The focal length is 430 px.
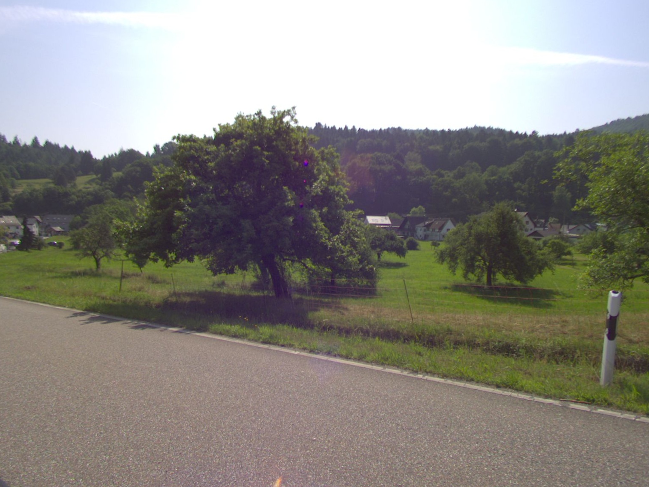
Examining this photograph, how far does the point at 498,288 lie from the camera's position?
50237 mm

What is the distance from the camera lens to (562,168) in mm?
21449

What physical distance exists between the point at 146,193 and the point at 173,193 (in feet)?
2.91

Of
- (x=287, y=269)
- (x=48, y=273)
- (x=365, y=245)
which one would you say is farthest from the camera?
(x=48, y=273)

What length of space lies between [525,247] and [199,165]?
45.1 metres

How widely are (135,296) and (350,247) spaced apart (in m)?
7.15

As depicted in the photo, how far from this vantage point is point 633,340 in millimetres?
6384

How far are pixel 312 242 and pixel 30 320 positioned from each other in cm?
692

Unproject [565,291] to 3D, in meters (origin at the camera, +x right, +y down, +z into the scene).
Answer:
(26.79, 5.27, 49.79)

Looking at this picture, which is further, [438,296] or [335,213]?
[438,296]

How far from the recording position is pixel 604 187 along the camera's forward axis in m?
17.5

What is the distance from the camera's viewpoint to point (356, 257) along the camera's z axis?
13544 millimetres

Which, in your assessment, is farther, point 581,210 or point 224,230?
point 581,210

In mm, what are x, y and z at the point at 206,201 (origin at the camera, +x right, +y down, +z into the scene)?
(-3174, -1104, 11195)

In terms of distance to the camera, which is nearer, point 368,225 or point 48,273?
point 368,225

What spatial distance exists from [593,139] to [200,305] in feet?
65.1

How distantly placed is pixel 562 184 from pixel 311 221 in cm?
1743

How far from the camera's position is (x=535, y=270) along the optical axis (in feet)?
158

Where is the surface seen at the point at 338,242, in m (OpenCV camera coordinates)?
(0.35, -0.04, 11.32)

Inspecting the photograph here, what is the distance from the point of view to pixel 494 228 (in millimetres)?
48218

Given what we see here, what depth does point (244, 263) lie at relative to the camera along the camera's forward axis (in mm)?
10346

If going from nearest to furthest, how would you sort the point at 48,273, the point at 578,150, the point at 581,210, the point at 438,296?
the point at 581,210
the point at 578,150
the point at 438,296
the point at 48,273

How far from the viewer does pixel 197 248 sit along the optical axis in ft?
40.2
